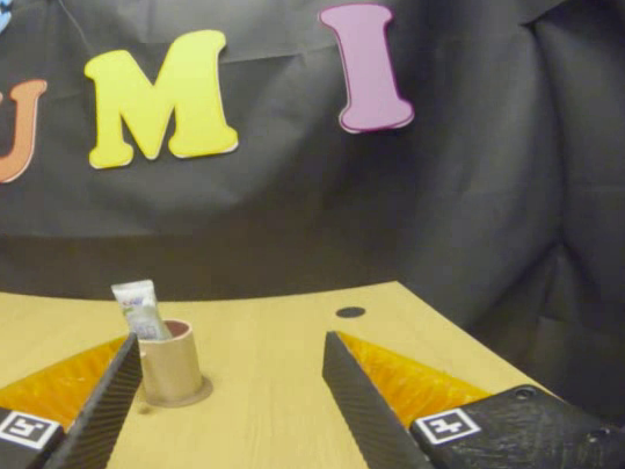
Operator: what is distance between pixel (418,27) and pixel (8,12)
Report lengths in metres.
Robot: 1.229 m
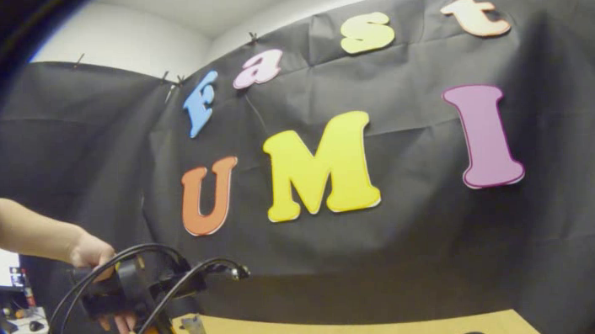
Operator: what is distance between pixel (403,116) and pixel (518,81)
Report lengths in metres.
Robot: 0.360 m
